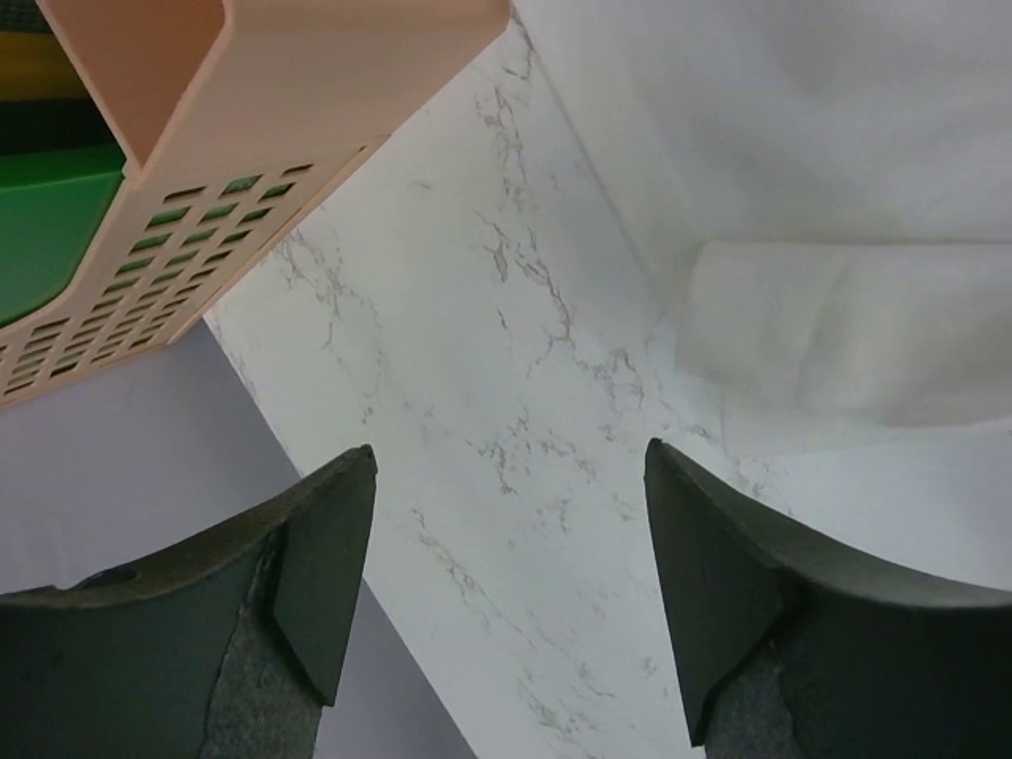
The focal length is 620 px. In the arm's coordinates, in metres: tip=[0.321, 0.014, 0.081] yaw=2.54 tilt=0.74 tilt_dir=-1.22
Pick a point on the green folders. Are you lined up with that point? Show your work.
Green folders: pixel (48, 220)
Going straight down, the gripper lands at: (638, 361)
Gap right in the picture ~ -0.126 m
Gap up in the picture ~ 0.048 m
Picture right, in the arm's axes = (cos(yaw), sin(yaw)) = (cos(2.54), sin(2.54)) = (-0.824, 0.566)
Picture up, in the arm's axes = (-sin(yaw), cos(yaw)) = (-0.566, -0.824)
Move = gap right * picture right + gap up * picture up = -0.126 * (-0.824, 0.566) + 0.048 * (-0.566, -0.824) = (0.077, -0.111) m
New position = tip + move = (0.321, 0.014) + (0.077, -0.111) = (0.398, -0.097) m
Length of the move = sqrt(0.077**2 + (-0.111)**2) = 0.135 m
Lined up (within 0.02 m)? 0.135 >= 0.02, so no
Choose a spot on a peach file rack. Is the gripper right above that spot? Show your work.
Peach file rack: pixel (285, 113)
Going straight down, the gripper lands at: (638, 361)
Gap right in the picture ~ -0.080 m
Gap up in the picture ~ 0.074 m
Picture right, in the arm's axes = (cos(yaw), sin(yaw)) = (cos(2.54), sin(2.54)) = (-0.824, 0.566)
Picture up, in the arm's axes = (-sin(yaw), cos(yaw)) = (-0.566, -0.824)
Move = gap right * picture right + gap up * picture up = -0.080 * (-0.824, 0.566) + 0.074 * (-0.566, -0.824) = (0.024, -0.106) m
New position = tip + move = (0.321, 0.014) + (0.024, -0.106) = (0.345, -0.092) m
Length of the move = sqrt(0.024**2 + (-0.106)**2) = 0.109 m
Lined up (within 0.02 m)? 0.109 >= 0.02, so no
